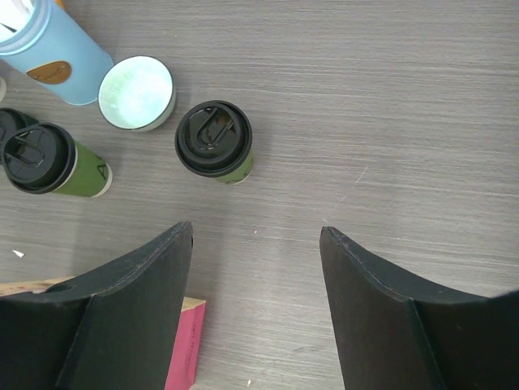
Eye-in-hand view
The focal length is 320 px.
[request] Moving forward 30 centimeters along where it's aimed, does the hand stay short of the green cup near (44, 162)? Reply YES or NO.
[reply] NO
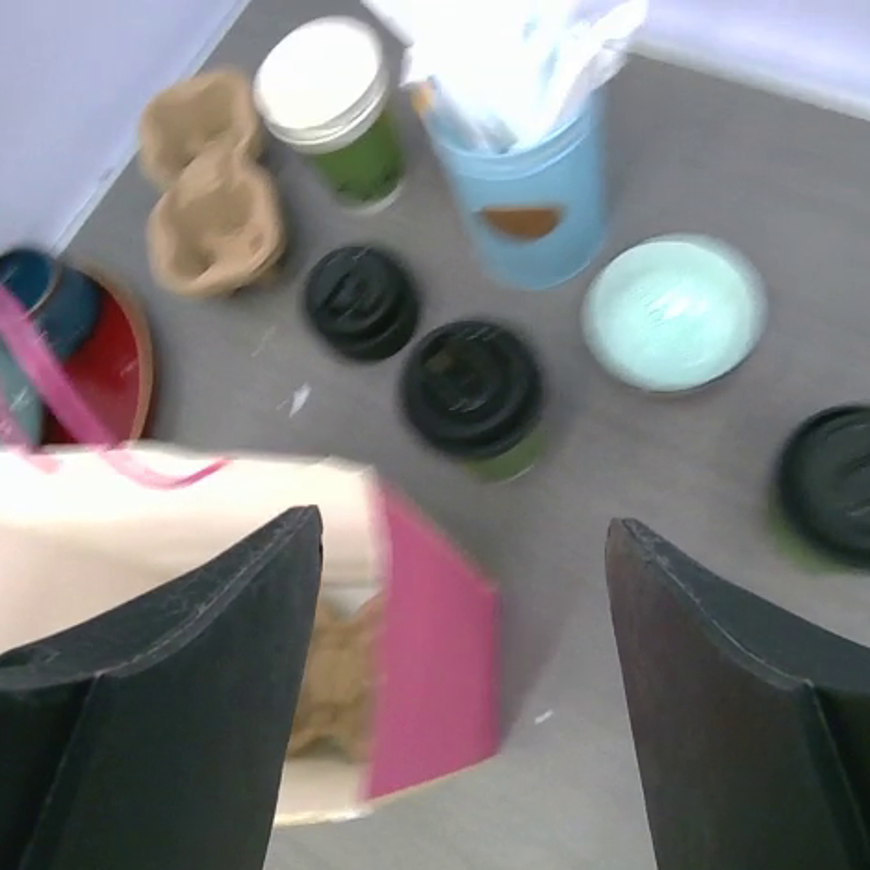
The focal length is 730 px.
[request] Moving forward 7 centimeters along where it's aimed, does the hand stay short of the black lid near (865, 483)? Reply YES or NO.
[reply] YES
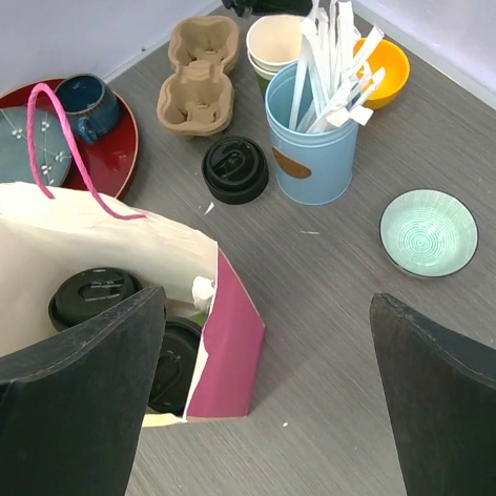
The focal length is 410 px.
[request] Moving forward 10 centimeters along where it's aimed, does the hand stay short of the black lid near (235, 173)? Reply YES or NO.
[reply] YES
